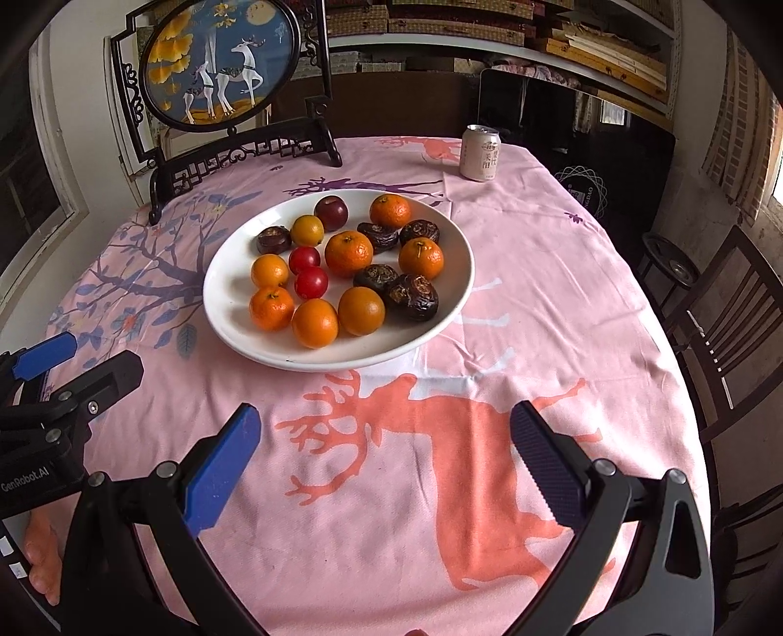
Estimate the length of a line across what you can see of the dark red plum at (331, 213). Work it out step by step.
Real span ≈ 3.3 cm
Edge pixels: (320, 221), (345, 203)
Apparent span = √((345 − 320)² + (221 − 203)²) = 31 px
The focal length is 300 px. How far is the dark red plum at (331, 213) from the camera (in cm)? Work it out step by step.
Distance = focal length × real span ÷ apparent span = 300 × 3.3 ÷ 31 = 31.9 cm
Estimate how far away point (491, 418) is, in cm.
19.6
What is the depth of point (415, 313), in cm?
23.1
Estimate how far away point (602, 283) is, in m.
0.278
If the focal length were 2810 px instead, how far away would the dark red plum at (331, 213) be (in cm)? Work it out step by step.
Distance = focal length × real span ÷ apparent span = 2810 × 3.3 ÷ 31 = 299.1 cm
